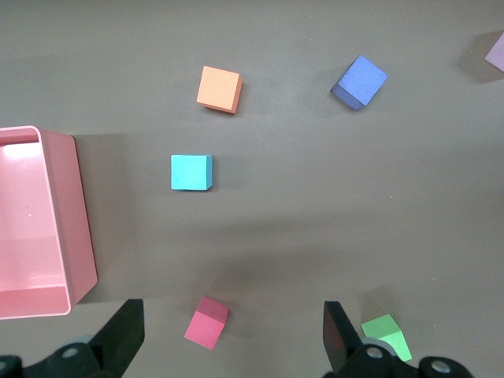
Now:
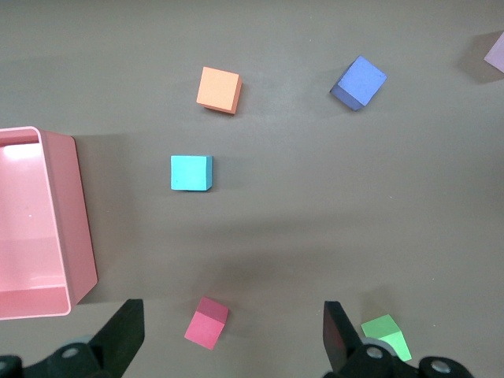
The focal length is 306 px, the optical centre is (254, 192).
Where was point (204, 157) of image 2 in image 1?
[204, 157]
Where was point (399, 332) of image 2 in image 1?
[399, 332]
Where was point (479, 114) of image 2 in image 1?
[480, 114]
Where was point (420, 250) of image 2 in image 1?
[421, 250]
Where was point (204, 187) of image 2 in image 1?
[204, 187]
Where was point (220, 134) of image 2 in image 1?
[220, 133]
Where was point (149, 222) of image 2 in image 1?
[149, 222]
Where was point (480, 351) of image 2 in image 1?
[481, 351]
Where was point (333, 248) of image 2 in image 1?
[333, 248]
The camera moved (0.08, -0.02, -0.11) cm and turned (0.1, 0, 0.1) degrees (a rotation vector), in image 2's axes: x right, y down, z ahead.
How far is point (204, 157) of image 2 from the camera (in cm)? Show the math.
Match in image 1: (204, 157)
Lens distortion: small
With the camera's turn undone = (204, 157) rotated by (-0.1, 0, -0.1) degrees = (204, 158)
Disparity in y = 158 − 157 = 1 px, too small to triangulate
Estimated depth ≈ 50.0 cm
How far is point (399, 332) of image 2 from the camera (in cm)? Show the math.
Match in image 1: (399, 332)
Lens distortion: small
With the camera's turn undone = (399, 332) rotated by (-0.1, 0, -0.1) degrees = (399, 332)
Disparity in x = 399 − 399 = 0 px, too small to triangulate
Estimated depth ≈ 55.0 cm
